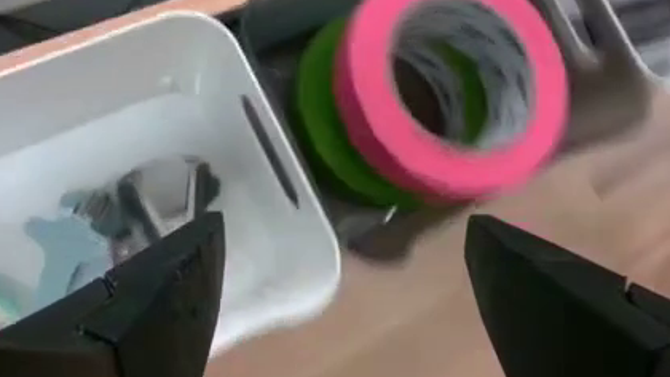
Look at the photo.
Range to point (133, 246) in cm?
25.3

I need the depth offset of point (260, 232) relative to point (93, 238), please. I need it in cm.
7.3

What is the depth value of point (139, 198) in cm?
25.6

